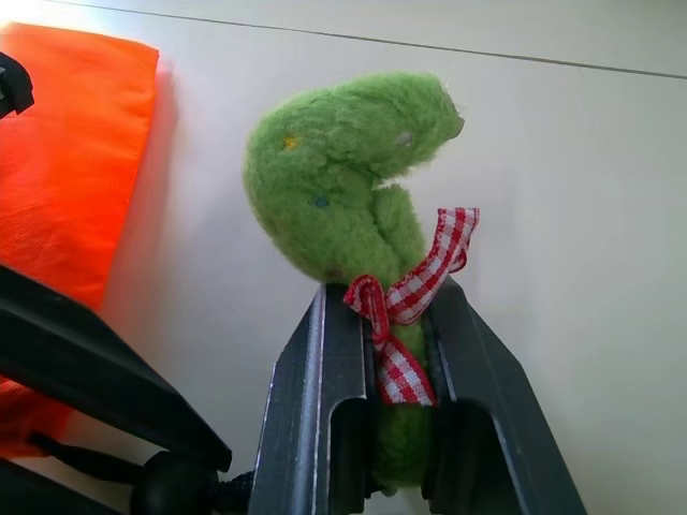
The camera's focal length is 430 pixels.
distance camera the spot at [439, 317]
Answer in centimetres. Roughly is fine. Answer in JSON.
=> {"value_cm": 7}
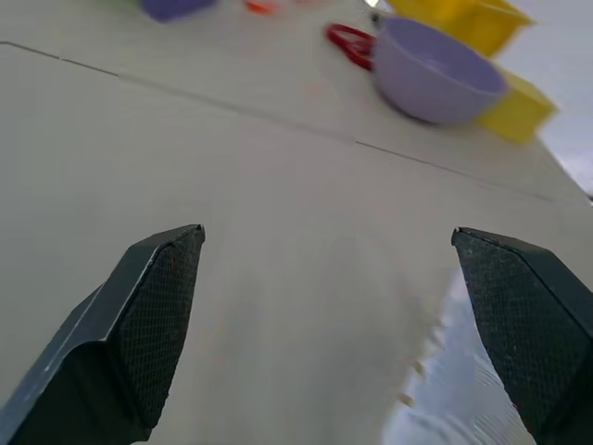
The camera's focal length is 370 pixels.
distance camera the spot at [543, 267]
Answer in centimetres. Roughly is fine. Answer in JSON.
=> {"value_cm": 7}
